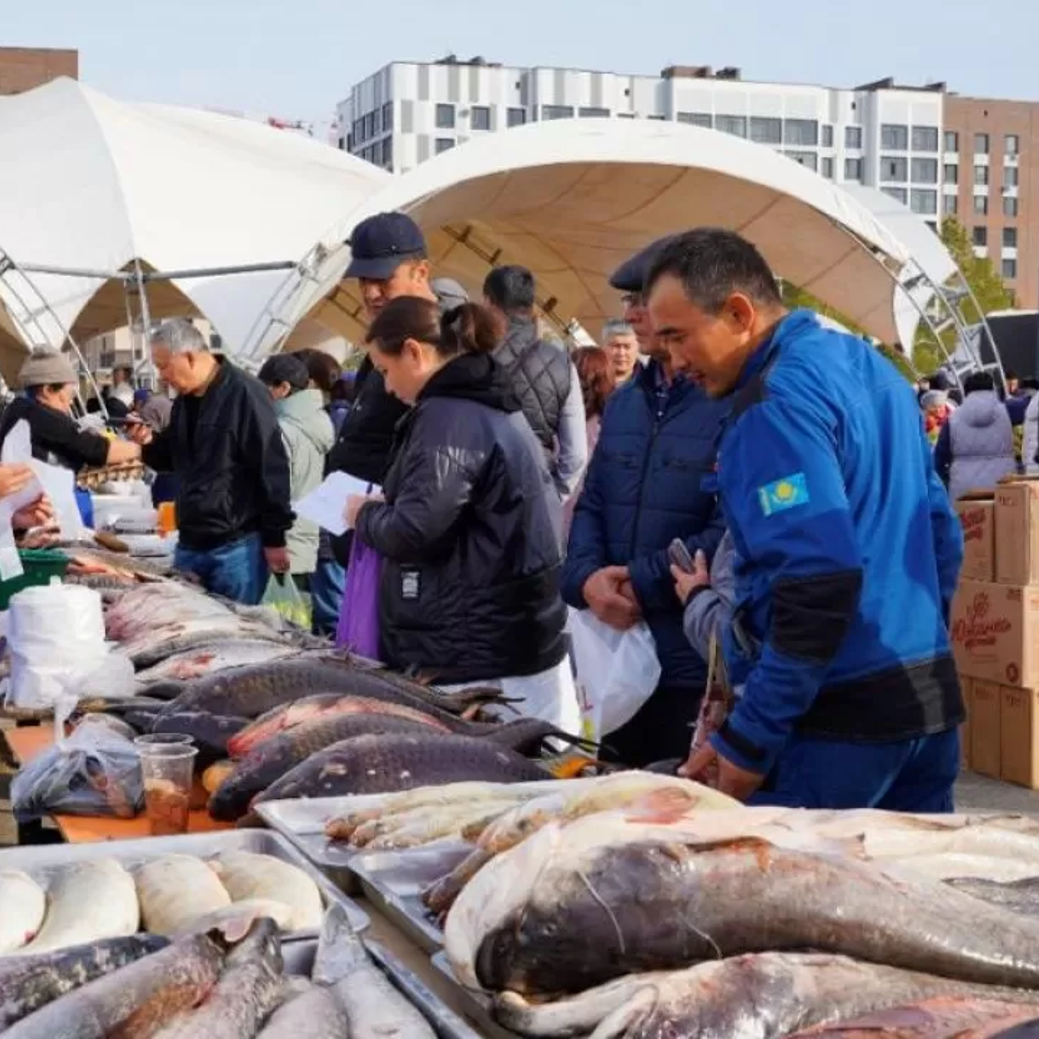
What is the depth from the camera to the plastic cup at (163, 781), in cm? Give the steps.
Opposite edges: (166, 741), (168, 834)
True size across the view ≈ 19.8 cm
Apparent size = √((168 - 166)² + (834 - 741)²) = 93 px
Focal length ≈ 1630 px
Depth = focal length · true size / apparent size = 1630 · 19.8 / 93 = 347.0 cm
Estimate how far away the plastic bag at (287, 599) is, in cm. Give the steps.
Opposite edges: (263, 597), (312, 627)
True size across the view ≈ 29.3 cm
Apparent size = √((312 - 263)² + (627 - 597)²) = 57 px
Depth = focal length · true size / apparent size = 1630 · 29.3 / 57 = 837.9 cm
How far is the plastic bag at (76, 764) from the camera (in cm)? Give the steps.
Opposite edges: (9, 785), (142, 784)
True size across the view ≈ 29.0 cm
Apparent size = √((142 - 9)² + (785 - 784)²) = 133 px
Depth = focal length · true size / apparent size = 1630 · 29.0 / 133 = 355.4 cm
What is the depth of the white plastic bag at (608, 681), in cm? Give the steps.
Opposite edges: (571, 607), (598, 739)
True size across the view ≈ 37.8 cm
Apparent size = √((598 - 571)² + (739 - 607)²) = 135 px
Depth = focal length · true size / apparent size = 1630 · 37.8 / 135 = 456.4 cm
